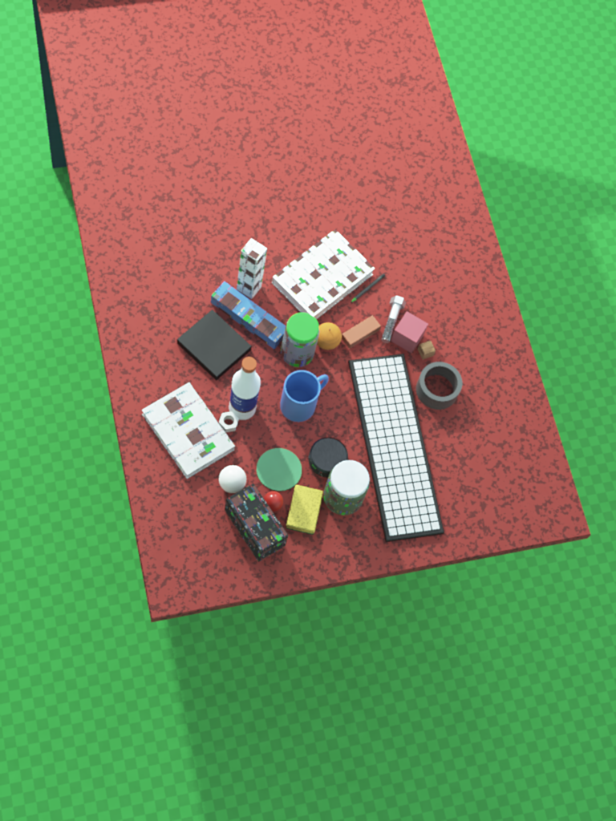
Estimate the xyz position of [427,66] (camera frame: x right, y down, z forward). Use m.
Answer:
(0.303, -0.874, 3.425)

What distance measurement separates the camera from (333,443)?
2950 mm

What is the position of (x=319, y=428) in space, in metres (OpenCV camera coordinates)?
(0.026, 0.040, 2.999)

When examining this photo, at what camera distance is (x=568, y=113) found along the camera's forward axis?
4.419 meters

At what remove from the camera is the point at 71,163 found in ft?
10.506

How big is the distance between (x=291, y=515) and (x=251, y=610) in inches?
32.90

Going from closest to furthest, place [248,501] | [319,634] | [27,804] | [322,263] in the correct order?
[248,501]
[322,263]
[27,804]
[319,634]

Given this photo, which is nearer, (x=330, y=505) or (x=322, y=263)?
(x=330, y=505)

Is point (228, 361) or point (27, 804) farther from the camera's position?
point (27, 804)

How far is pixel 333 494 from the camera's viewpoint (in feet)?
9.320

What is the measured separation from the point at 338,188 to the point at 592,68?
1.642 meters

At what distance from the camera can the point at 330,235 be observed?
3.163 m

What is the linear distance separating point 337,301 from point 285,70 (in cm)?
65.9

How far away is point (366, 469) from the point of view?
2845 millimetres

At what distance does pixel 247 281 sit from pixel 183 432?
1.260 feet

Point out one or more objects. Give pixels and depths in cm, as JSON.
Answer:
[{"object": "jar", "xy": [300, 340], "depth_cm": 293.2}]

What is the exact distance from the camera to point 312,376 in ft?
9.645

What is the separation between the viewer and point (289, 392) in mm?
3022
